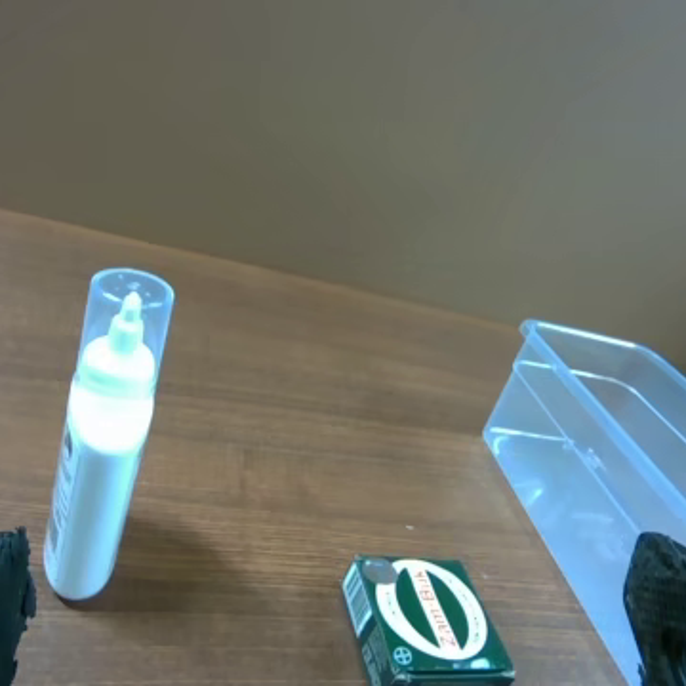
Along the gripper's own axes, the green box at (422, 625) is offset from the fingertips by 0.040 meters right, 0.164 meters down and 0.123 meters forward.
The Euclidean distance from the gripper fingertips to the container at (629, 460) is 0.301 meters.
Straight-line range from the fingertips to the bottle: 0.146 meters.
